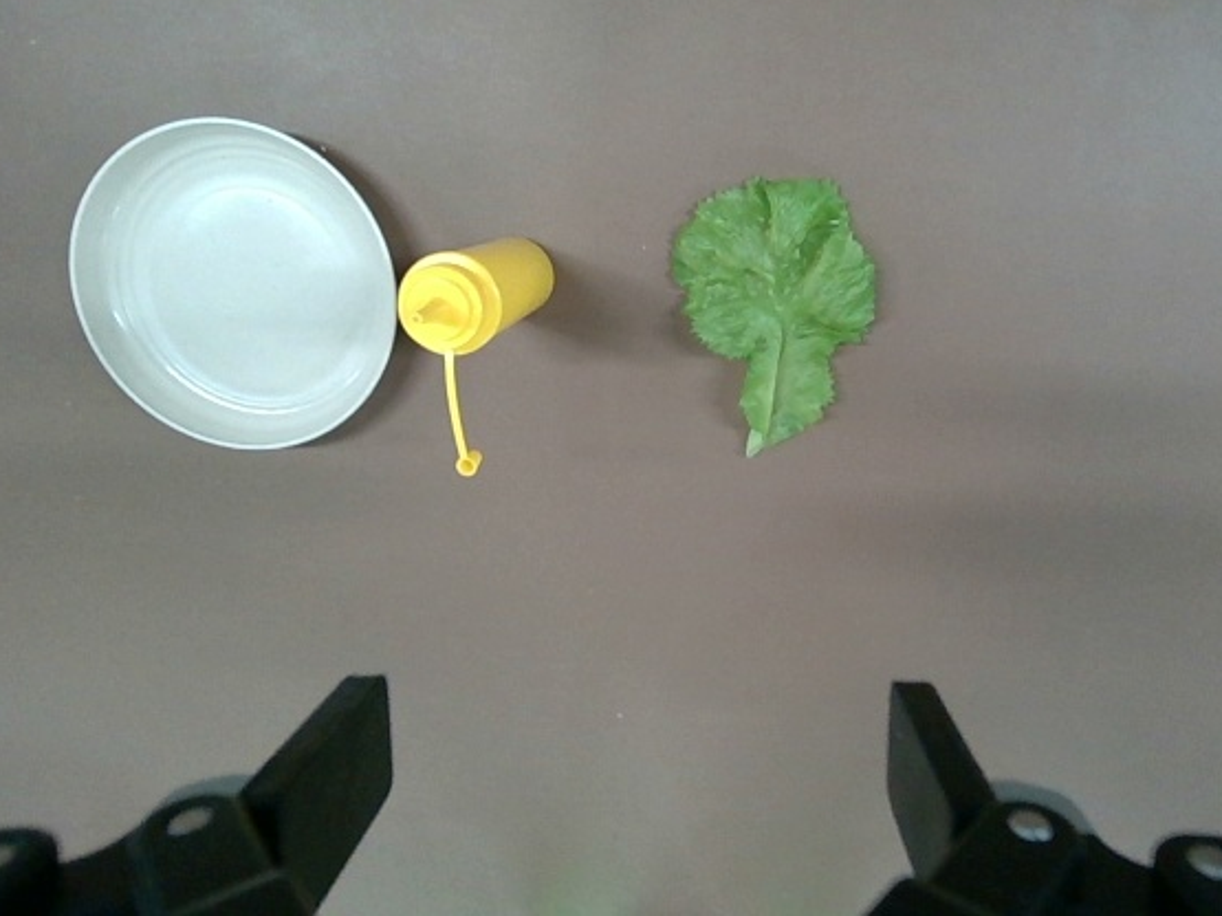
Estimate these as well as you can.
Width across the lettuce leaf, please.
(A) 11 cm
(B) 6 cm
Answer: (A) 11 cm
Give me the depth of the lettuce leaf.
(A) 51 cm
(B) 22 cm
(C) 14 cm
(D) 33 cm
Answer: (A) 51 cm
